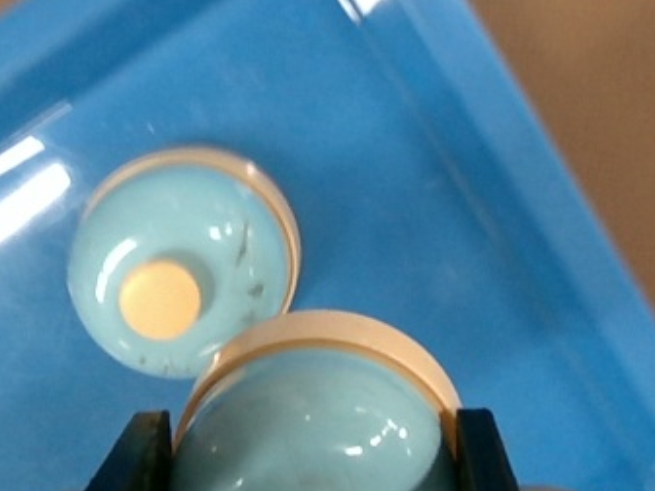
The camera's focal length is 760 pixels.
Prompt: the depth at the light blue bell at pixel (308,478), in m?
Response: 0.137 meters

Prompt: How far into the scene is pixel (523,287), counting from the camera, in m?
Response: 0.234 meters

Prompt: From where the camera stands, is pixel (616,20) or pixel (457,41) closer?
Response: pixel (457,41)

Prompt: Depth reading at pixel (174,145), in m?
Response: 0.224 meters

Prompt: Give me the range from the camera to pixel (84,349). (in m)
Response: 0.242 meters

